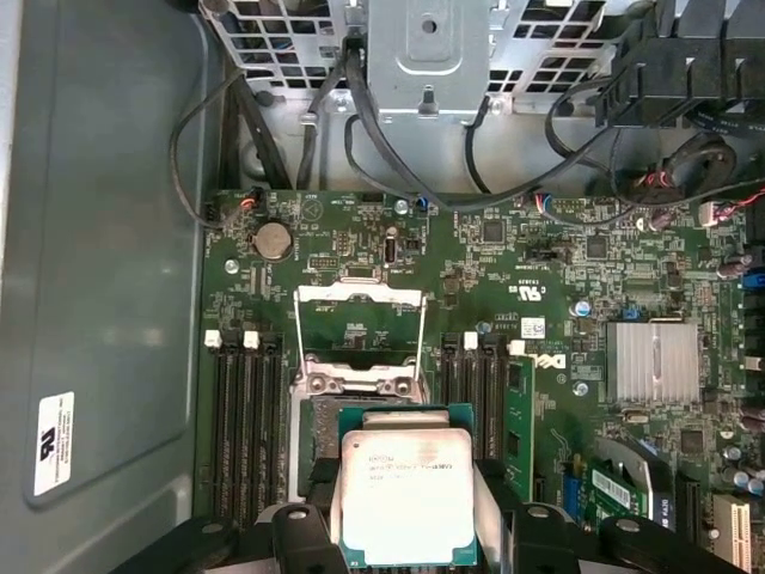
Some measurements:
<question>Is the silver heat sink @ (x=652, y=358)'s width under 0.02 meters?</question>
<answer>no</answer>
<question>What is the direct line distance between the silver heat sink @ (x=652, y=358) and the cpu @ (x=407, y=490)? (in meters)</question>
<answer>roughly 0.168 meters</answer>
